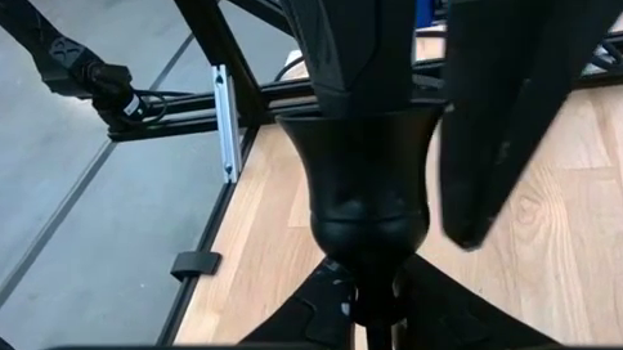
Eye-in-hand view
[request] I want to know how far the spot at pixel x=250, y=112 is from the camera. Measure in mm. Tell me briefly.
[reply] Close to 611 mm.
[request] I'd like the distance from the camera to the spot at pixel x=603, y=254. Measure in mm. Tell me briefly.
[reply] 336 mm.
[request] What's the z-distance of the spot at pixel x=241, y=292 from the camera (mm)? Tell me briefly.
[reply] 433 mm, roughly.
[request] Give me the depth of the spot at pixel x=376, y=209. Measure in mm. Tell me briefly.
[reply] About 78 mm from the camera.
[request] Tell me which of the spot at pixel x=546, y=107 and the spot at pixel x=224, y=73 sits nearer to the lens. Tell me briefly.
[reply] Going with the spot at pixel x=546, y=107.
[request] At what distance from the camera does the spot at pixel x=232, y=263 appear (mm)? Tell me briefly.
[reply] Maybe 465 mm.
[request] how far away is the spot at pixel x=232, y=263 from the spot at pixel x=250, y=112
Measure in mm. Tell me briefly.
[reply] roughly 239 mm
